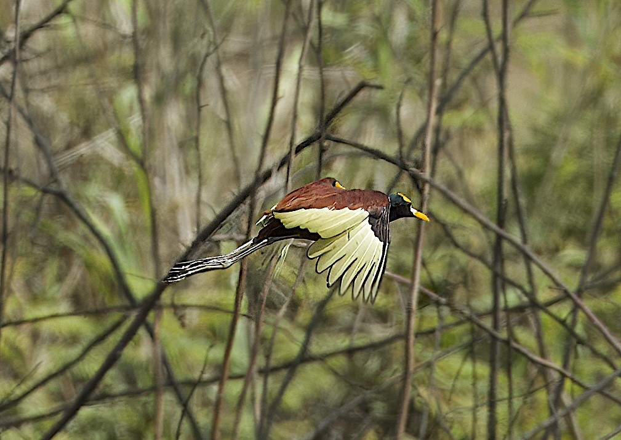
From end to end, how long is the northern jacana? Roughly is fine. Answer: The estimate for the length of the northern jacana is 30 cm.
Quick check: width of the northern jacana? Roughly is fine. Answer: The real-world width of the northern jacana is close to 13 cm.
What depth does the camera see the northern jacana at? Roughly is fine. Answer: The northern jacana lies at roughly 139 cm from the camera.
